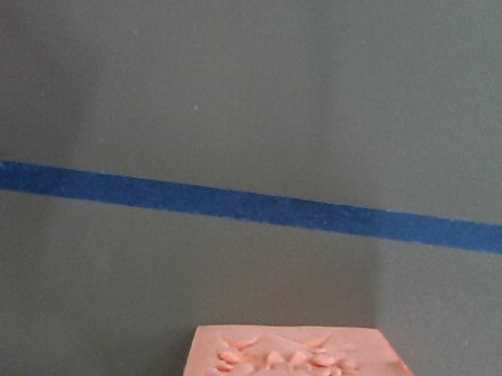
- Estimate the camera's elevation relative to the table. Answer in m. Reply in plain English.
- The lens's height over the table is 0.173 m.
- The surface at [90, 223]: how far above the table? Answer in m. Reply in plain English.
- Relative to the table, the height of the surface at [90, 223] is 0.000 m.
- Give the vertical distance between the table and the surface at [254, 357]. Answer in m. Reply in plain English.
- The surface at [254, 357] is 0.028 m above the table.
